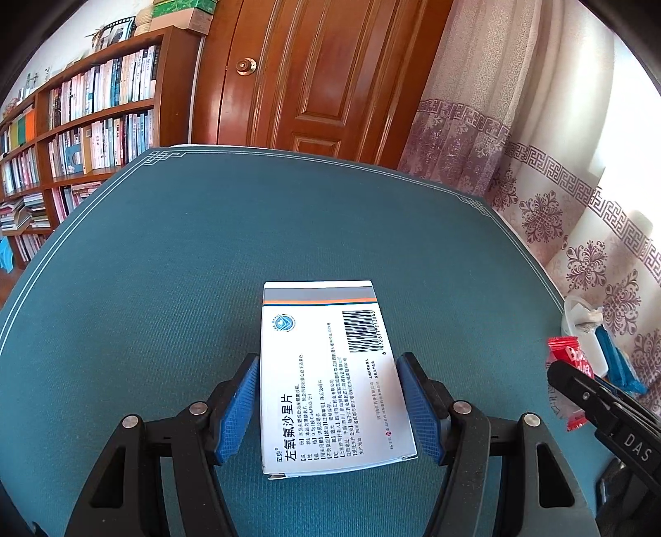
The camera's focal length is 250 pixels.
Input: How much more distant than point (155, 234) is point (523, 193) (mm)? Tell me briefly.
Output: Something like 229 millimetres.
Input: Ranking point (140, 143) and point (392, 215) by distance from the camera, which comes out farther? Answer in a sentence.
Output: I'd go with point (140, 143).
Input: Depth reading at the mat seen at (207, 257) (mm)? Tell me briefly.
Output: Looks like 203 millimetres.
